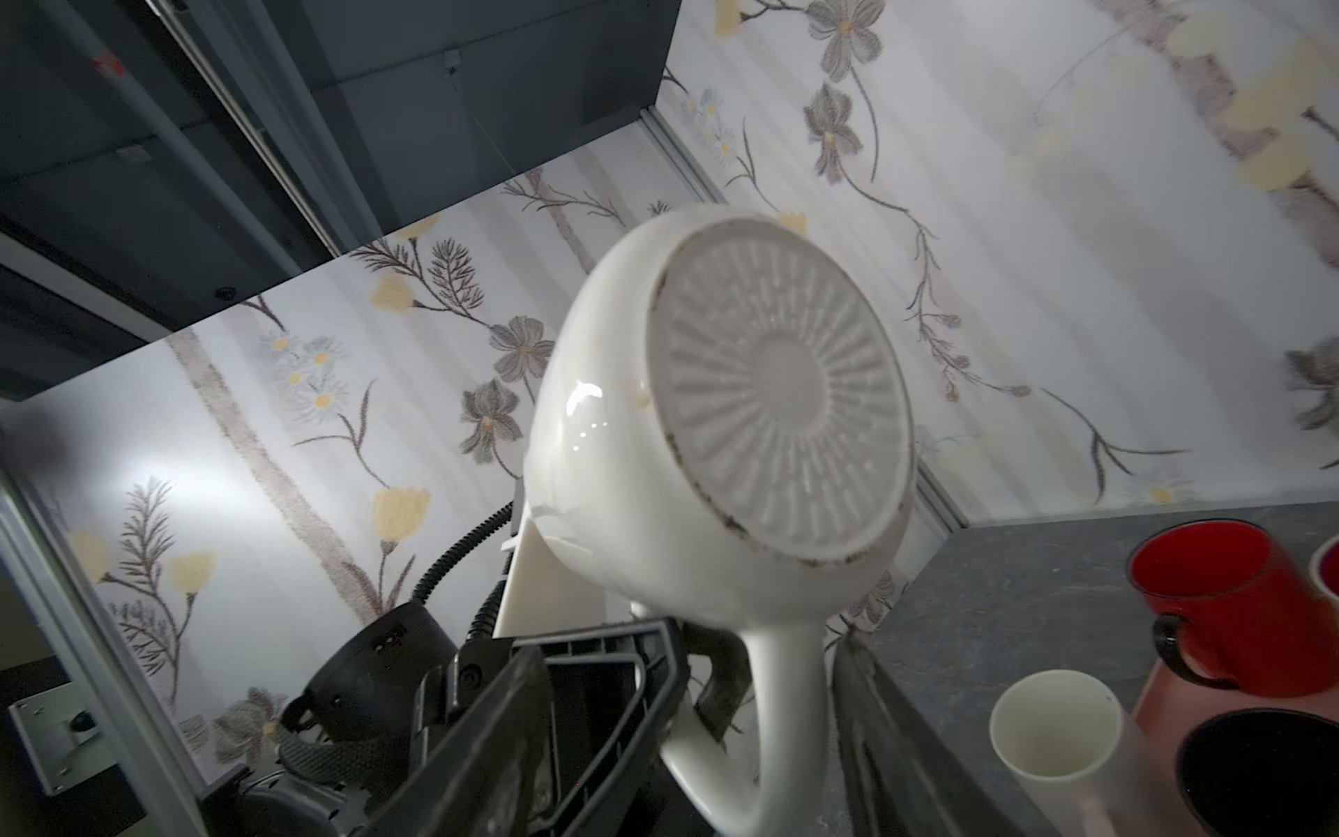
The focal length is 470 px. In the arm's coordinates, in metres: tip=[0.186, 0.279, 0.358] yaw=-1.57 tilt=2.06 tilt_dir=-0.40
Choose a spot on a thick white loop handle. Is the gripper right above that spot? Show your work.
Thick white loop handle: pixel (769, 809)
Going straight down, the gripper lands at: (682, 672)
Error right in the image ≈ 0.000 m
Error up in the image ≈ 0.001 m
Image right, in the arm's axes = (cos(yaw), sin(yaw)) = (cos(-1.57), sin(-1.57)) = (0.001, -1.000)
Image up, in the arm's axes = (-sin(yaw), cos(yaw)) = (1.000, 0.001)
Move = error right · image right + error up · image up = 0.000 · (0.001, -1.000) + 0.001 · (1.000, 0.001) = (0.001, 0.000) m
Target = tip + move = (0.186, 0.279) + (0.001, 0.000) = (0.187, 0.279) m
Length of the move = √(0.001² + 0.000²) = 0.001 m
Lined up (within 0.02 m)? 0.001 < 0.02, so yes
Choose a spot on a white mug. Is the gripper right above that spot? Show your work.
White mug: pixel (722, 460)
Going straight down, the gripper lands at: (682, 672)
Error right in the image ≈ 0.030 m
Error up in the image ≈ -0.014 m (as if seen from straight overhead; perspective puts the point's pixel above the landing spot)
Image right, in the arm's axes = (cos(yaw), sin(yaw)) = (cos(-1.57), sin(-1.57)) = (0.001, -1.000)
Image up, in the arm's axes = (-sin(yaw), cos(yaw)) = (1.000, 0.001)
Move = error right · image right + error up · image up = 0.030 · (0.001, -1.000) + (-0.014) · (1.000, 0.001) = (-0.014, -0.030) m
Target = tip + move = (0.186, 0.279) + (-0.014, -0.030) = (0.172, 0.249) m
Length of the move = √((-0.014)² + (-0.030)²) = 0.033 m
Lined up (within 0.02 m)? 0.033 ≥ 0.02, so no
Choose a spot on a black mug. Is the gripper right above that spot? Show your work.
Black mug: pixel (1248, 780)
Going straight down, the gripper lands at: (682, 672)
Error right in the image ≈ 0.178 m
Error up in the image ≈ 0.180 m (as if seen from straight overhead; perspective puts the point's pixel below the landing spot)
Image right, in the arm's axes = (cos(yaw), sin(yaw)) = (cos(-1.57), sin(-1.57)) = (0.001, -1.000)
Image up, in the arm's axes = (-sin(yaw), cos(yaw)) = (1.000, 0.001)
Move = error right · image right + error up · image up = 0.178 · (0.001, -1.000) + 0.180 · (1.000, 0.001) = (0.180, -0.178) m
Target = tip + move = (0.186, 0.279) + (0.180, -0.178) = (0.366, 0.101) m
Length of the move = √(0.180² + (-0.178)²) = 0.253 m
Lined up (within 0.02 m)? 0.253 ≥ 0.02, so no
